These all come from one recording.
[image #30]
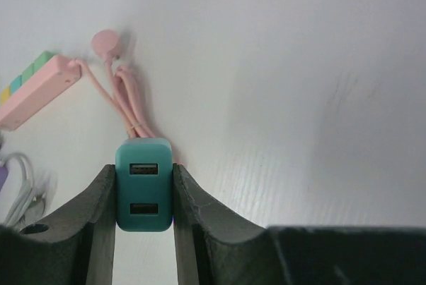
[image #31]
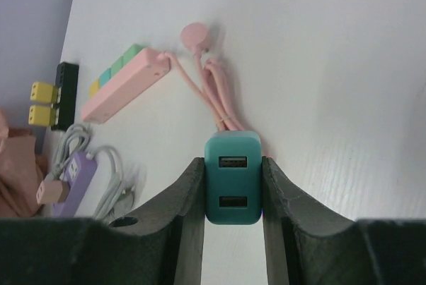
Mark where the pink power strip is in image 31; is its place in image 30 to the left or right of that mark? left
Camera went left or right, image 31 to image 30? right
